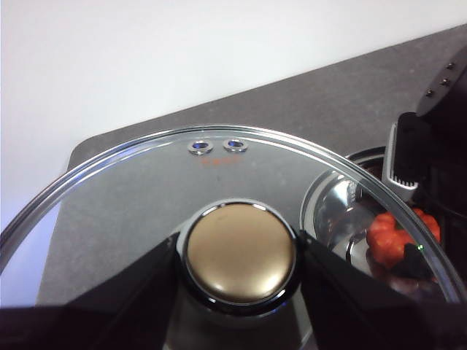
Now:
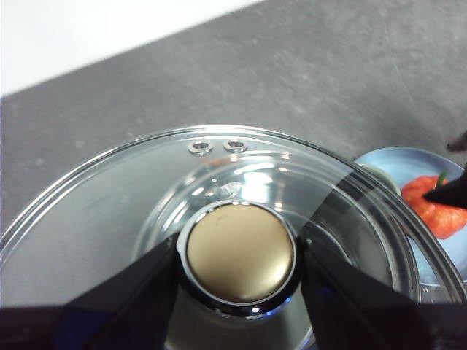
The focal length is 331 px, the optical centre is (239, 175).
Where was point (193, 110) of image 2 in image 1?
[346, 123]
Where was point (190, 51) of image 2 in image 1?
[348, 77]
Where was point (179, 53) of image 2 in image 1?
[338, 79]
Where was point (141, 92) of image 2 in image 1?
[304, 106]
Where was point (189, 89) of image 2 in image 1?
[344, 106]
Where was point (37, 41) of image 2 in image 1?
[235, 64]
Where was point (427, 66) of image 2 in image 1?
out of view
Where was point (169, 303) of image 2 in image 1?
on the gripper
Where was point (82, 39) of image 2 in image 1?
[266, 64]
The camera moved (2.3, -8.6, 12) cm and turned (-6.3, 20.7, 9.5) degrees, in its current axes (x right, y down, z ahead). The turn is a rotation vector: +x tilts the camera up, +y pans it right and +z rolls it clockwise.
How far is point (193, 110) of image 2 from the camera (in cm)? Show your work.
Same point in image 1: (346, 123)
Lens distortion: small
Without the rotation = (346, 123) rotated by (6.3, -20.7, -9.5) degrees = (212, 81)
Shift in y = 81 - 110 = -29 px
Pixels from centre = 81 - 175 = -94 px
Depth = (focal length × move down - pixels from centre × move ahead) / shift = (331 × (-8.6) - (-94) × 12) / (-29) = (-2846.6 - (-1128)) / (-29) = -1718.6 / (-29) = 59.3 cm
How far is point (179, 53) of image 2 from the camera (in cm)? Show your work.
Same point in image 1: (338, 79)
Lens distortion: small
Without the rotation = (338, 79) rotated by (6.3, -20.7, -9.5) degrees = (197, 36)
Shift in x = 197 - 179 = 18 px
Pixels from centre = 197 - 239 = -42 px
Depth = (focal length × move right - pixels from centre × move ahead) / shift = (331 × 2.3 - (-42) × 12) / 18 = (761.3 - (-504)) / 18 = 1265.3 / 18 = 70.3 cm
